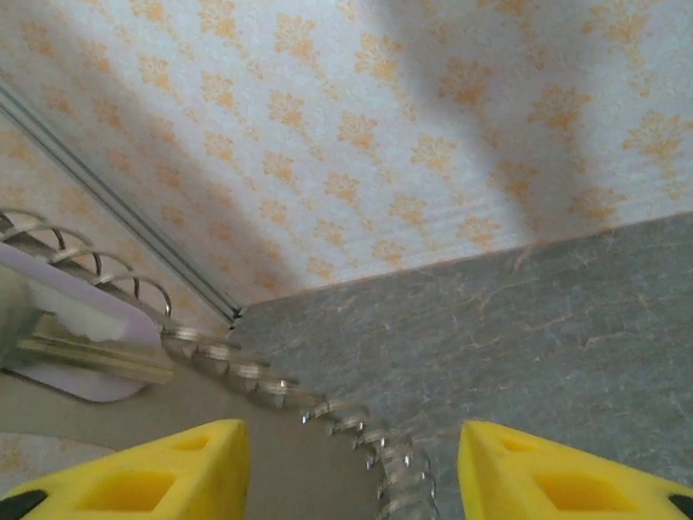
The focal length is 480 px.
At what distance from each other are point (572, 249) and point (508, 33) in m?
0.248

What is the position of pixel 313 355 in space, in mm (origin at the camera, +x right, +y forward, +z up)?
(-48, 683, -138)

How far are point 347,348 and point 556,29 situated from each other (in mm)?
441

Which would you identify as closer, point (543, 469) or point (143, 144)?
point (543, 469)

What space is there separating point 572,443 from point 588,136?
0.294 metres

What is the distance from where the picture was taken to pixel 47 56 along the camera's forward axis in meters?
0.663

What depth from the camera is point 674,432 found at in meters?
0.345

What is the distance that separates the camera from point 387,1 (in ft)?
1.478

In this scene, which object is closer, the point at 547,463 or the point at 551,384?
the point at 547,463

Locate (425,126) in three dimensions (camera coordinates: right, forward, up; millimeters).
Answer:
(89, 530, 149)

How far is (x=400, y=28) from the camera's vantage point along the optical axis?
46.3 centimetres

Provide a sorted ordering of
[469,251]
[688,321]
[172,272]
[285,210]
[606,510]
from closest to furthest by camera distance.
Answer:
[606,510], [688,321], [469,251], [285,210], [172,272]

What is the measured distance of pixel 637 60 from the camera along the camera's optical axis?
1.336ft

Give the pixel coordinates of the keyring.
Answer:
[276,389]

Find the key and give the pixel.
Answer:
(78, 348)

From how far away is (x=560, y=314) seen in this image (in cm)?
48.3

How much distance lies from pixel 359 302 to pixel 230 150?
0.940ft

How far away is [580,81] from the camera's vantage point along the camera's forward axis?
43.7 cm

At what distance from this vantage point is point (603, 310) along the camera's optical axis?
1.493ft
